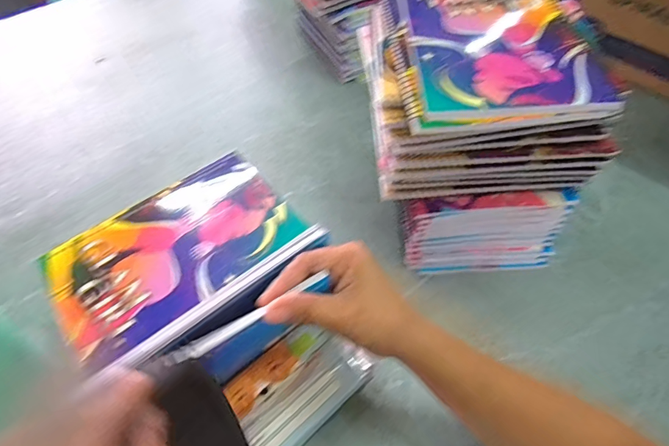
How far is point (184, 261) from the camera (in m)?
0.409
